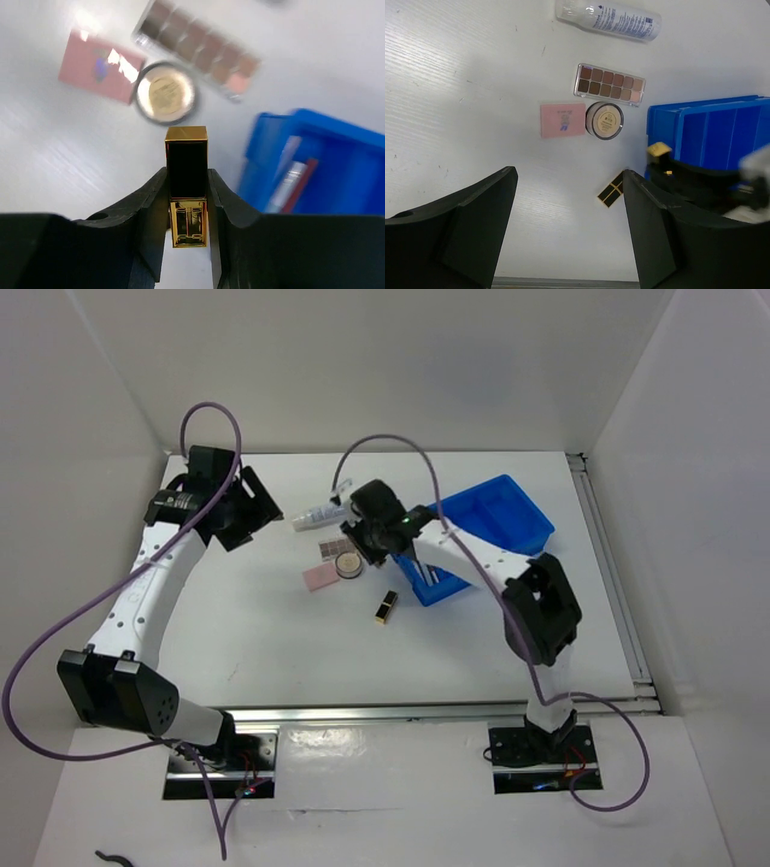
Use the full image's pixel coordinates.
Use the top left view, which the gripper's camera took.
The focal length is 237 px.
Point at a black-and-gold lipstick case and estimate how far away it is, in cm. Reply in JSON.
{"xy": [187, 181], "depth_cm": 13.7}
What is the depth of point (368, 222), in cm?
3.4
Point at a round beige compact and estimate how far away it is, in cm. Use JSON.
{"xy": [164, 93], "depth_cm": 21.8}
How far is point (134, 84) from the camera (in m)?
0.234
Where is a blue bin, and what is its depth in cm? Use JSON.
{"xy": [337, 156], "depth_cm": 25.4}
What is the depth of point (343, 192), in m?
0.234
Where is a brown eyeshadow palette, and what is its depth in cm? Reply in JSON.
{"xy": [199, 45], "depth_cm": 23.3}
